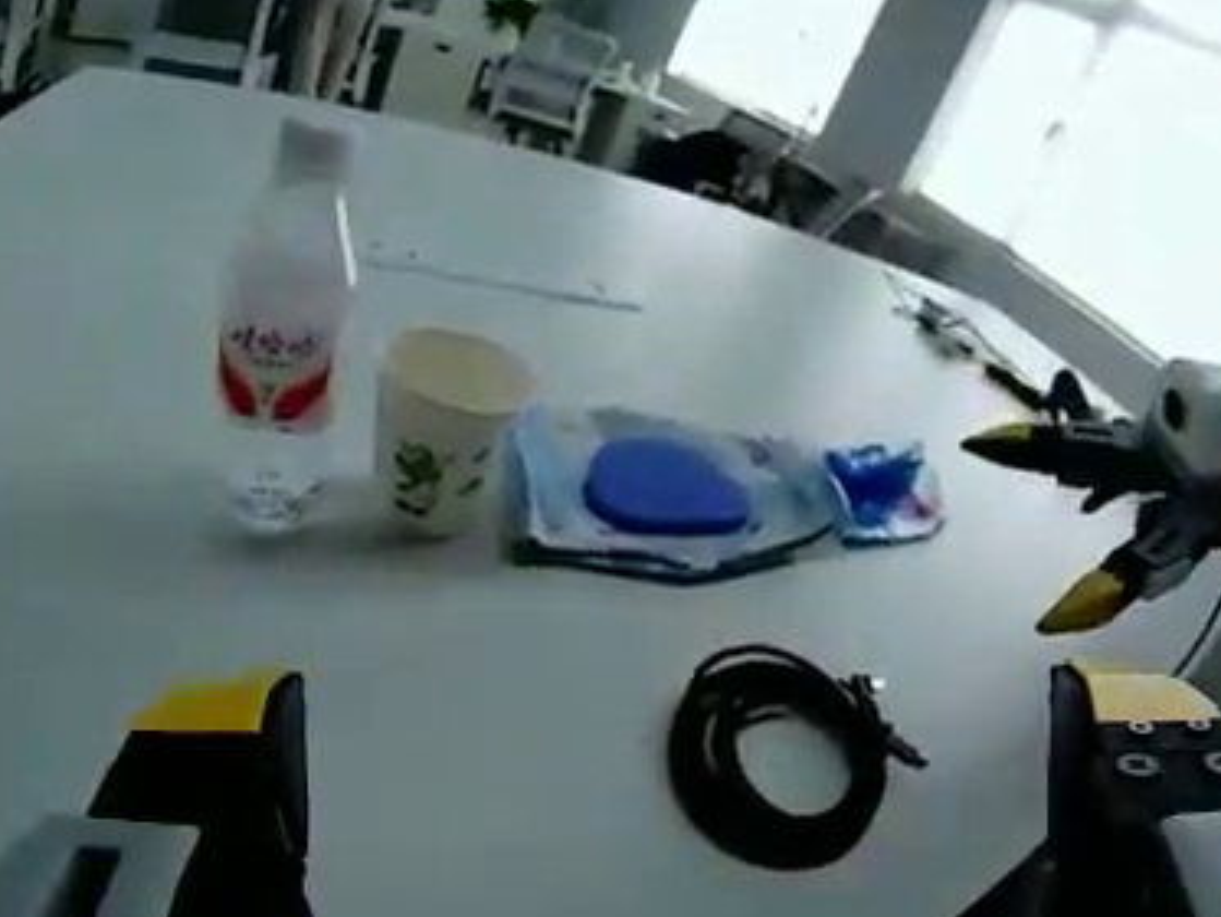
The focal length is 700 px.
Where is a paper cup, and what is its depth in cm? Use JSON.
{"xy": [453, 388], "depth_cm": 28.7}
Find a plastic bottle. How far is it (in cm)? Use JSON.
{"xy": [286, 296], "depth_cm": 22.0}
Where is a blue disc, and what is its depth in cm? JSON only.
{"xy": [649, 486], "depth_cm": 40.2}
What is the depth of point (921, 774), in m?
0.292
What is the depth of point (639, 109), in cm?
323.3
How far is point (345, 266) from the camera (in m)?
0.233
